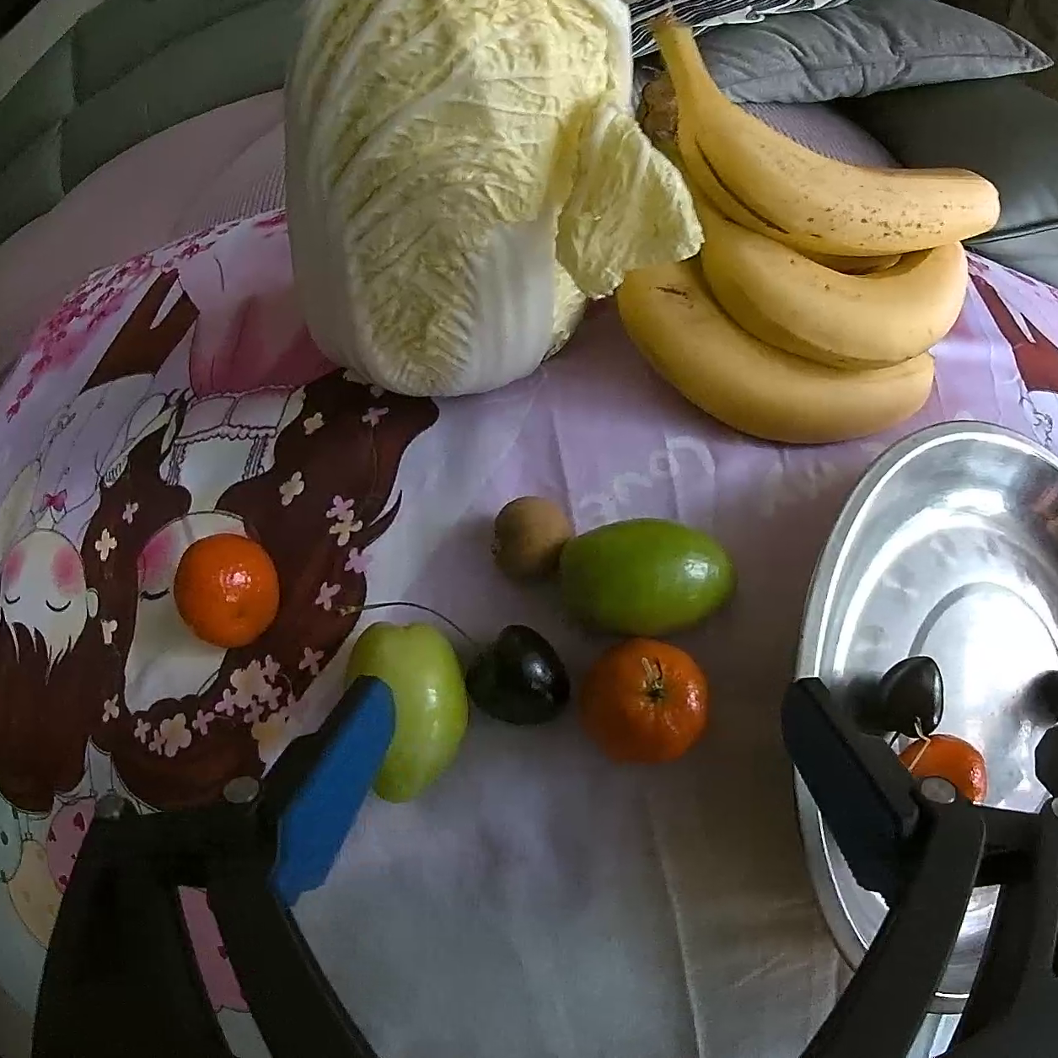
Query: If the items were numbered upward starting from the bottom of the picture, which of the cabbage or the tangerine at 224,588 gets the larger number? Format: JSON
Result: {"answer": "the cabbage"}
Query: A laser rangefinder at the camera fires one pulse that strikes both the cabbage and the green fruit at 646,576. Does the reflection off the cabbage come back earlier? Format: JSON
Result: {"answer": "yes"}
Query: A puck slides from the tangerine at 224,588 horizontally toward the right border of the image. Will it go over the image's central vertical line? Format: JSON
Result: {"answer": "yes"}
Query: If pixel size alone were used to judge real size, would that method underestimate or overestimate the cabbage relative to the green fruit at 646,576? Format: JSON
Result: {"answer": "overestimate"}
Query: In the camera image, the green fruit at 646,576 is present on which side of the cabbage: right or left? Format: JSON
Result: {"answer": "right"}
